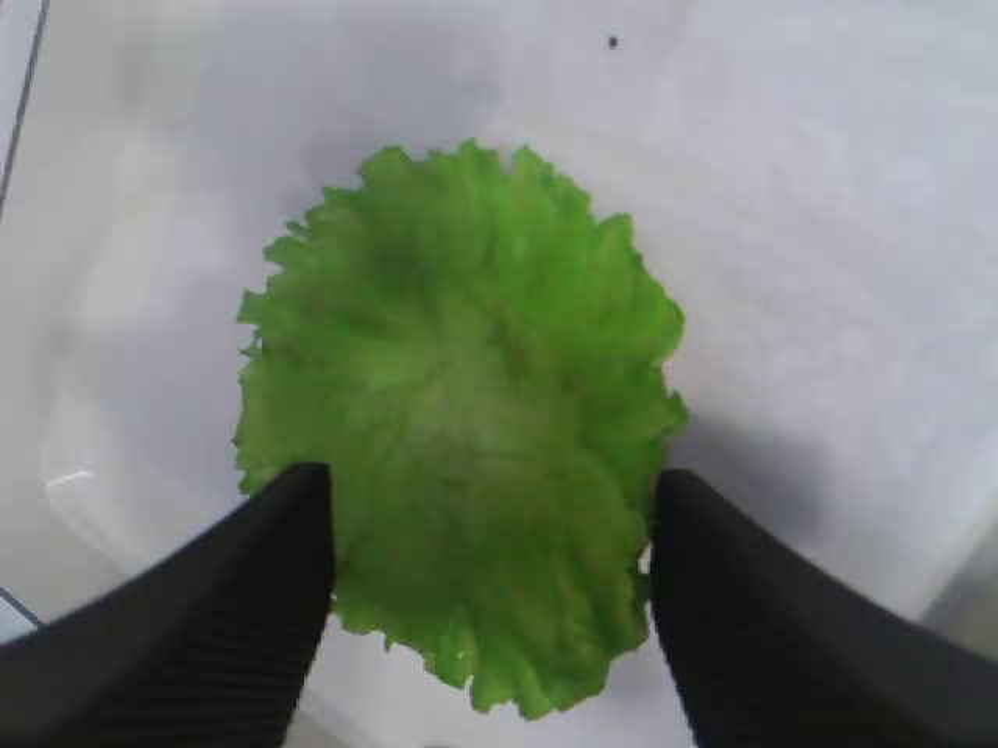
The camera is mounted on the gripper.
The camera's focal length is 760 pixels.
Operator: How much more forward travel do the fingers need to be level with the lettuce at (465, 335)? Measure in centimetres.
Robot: 3.8 cm
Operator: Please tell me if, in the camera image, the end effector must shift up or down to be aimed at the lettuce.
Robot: up
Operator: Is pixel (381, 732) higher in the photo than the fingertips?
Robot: no
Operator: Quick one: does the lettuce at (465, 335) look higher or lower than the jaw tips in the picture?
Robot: higher
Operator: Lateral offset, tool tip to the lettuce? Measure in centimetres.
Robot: left by 0.7 cm
